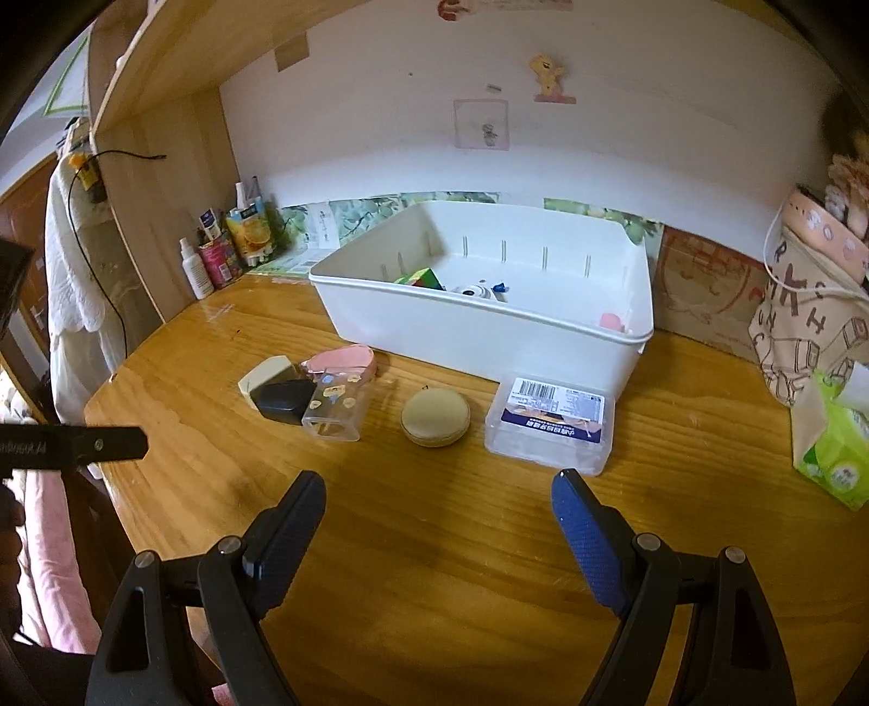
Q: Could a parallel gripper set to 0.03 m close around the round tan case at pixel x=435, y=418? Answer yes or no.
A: no
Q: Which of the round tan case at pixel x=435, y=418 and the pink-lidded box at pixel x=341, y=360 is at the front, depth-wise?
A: the round tan case
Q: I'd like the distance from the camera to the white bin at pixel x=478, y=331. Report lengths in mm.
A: 253 mm
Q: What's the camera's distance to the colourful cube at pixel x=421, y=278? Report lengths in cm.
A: 29.6 cm
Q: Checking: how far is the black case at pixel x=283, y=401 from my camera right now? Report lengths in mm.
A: 273 mm
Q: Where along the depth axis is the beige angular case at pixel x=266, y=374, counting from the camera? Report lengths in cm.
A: 30.0 cm
